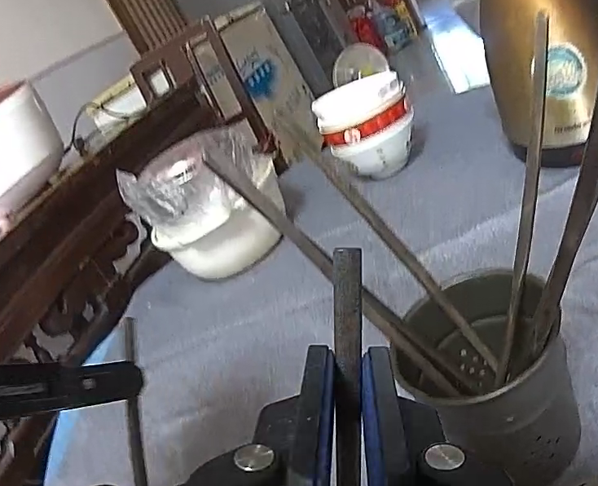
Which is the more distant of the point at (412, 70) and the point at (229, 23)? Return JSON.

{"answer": "point at (412, 70)"}

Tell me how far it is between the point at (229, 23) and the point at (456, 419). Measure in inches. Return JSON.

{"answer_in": 88.1}

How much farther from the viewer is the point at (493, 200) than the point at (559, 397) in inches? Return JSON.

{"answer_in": 10.5}

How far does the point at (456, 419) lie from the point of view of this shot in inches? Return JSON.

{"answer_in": 7.7}

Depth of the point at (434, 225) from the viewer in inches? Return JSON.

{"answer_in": 18.9}

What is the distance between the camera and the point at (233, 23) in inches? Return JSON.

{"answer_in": 85.8}

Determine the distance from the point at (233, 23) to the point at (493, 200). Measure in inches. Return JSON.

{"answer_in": 80.3}

